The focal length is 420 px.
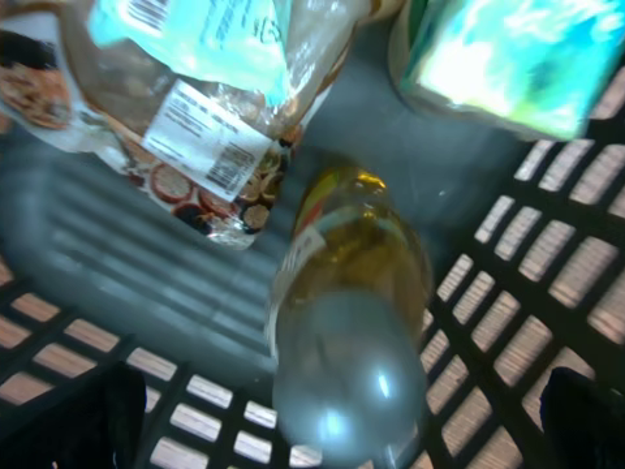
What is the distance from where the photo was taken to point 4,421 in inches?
2.67

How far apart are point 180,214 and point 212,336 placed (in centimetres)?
8.3

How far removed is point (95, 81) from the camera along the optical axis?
188 mm

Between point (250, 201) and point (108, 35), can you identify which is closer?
point (108, 35)

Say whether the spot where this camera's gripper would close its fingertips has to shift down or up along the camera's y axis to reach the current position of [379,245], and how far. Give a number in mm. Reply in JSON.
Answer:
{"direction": "up", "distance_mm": 31}

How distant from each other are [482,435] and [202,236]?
0.173 meters

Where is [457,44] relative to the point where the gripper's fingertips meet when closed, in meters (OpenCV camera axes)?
(0.034, -0.085, 0.015)

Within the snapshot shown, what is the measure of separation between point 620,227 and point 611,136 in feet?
0.151

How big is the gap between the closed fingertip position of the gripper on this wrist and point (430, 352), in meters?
0.129

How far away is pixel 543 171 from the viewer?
190 mm

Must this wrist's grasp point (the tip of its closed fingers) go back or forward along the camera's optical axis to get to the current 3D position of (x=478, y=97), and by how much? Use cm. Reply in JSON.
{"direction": "forward", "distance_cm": 2.0}

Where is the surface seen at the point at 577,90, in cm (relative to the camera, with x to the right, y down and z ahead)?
(7.3, -4.0, 11.2)

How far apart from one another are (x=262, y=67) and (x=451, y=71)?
0.086 m

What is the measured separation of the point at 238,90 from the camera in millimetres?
188

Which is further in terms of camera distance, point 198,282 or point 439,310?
point 198,282

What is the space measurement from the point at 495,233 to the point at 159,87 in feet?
0.555

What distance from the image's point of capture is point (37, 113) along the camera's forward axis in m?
0.198

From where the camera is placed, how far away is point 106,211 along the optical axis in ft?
0.799

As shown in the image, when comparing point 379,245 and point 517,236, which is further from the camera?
point 517,236

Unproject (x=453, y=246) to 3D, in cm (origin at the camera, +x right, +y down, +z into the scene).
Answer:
(7.9, 0.7, 23.1)

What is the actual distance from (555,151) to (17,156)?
26.8 centimetres

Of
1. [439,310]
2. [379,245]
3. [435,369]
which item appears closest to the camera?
[379,245]

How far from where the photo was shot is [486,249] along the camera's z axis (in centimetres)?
20.3

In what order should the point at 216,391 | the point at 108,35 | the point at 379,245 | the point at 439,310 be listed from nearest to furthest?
the point at 379,245 → the point at 108,35 → the point at 439,310 → the point at 216,391

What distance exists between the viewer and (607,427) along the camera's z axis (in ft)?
0.231

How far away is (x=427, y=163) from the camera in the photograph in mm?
230

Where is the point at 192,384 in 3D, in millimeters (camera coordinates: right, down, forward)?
(-67, 84, 240)
